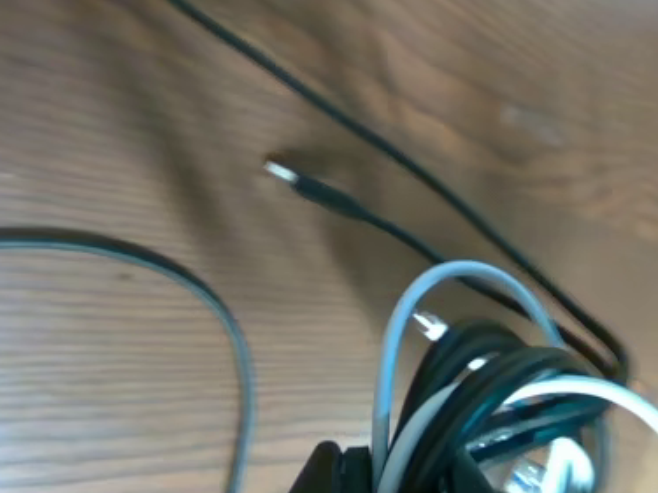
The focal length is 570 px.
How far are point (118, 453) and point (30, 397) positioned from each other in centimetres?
4.4

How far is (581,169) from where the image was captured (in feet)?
1.455

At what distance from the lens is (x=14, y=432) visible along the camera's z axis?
208 mm

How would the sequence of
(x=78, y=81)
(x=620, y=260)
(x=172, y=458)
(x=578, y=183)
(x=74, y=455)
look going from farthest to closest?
(x=620, y=260) > (x=578, y=183) > (x=172, y=458) > (x=74, y=455) > (x=78, y=81)

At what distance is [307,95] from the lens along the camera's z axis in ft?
0.831

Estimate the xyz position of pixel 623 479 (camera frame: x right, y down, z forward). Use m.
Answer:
(0.389, 0.309, 0.700)

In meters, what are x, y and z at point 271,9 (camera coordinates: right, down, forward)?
(-0.023, -0.096, 0.238)

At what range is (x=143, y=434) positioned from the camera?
0.787 ft

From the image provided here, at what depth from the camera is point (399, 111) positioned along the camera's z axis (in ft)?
0.976

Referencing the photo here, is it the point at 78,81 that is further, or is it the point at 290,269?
the point at 290,269

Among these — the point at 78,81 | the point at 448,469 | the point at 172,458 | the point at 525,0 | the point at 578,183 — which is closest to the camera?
the point at 448,469

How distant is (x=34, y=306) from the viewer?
204mm

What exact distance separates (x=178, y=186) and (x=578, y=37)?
1.042ft

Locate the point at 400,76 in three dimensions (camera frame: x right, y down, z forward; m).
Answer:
(0.038, -0.087, 0.293)

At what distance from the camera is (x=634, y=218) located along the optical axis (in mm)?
537

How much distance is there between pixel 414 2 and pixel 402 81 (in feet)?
0.128

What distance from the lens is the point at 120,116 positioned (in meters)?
0.210

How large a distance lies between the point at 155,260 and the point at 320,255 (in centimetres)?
8.3

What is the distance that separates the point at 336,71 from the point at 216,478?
0.197 meters

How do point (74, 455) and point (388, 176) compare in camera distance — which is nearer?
point (74, 455)

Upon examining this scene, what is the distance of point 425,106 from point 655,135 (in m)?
0.347

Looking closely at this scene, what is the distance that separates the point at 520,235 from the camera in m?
0.401

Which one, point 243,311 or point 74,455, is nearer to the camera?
point 74,455
